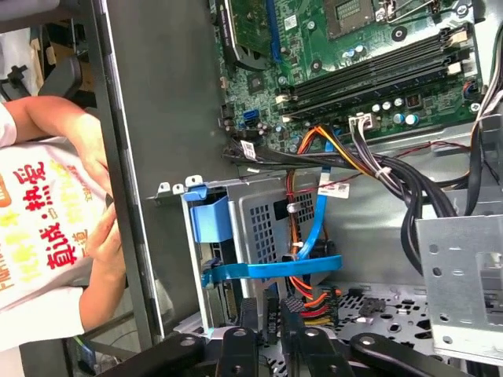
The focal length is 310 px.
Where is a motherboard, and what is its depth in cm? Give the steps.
Location: (304, 63)
Edge pixels: (220, 76), (480, 76)
Apparent size = 480 − 220 = 260 px
Physical size ≈ 25.4 cm
Depth = focal length × physical size / apparent size = 310 × 25.4 / 260 = 30.3 cm
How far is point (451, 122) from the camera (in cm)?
24.1
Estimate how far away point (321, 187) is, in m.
0.257
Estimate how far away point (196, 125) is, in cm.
32.6
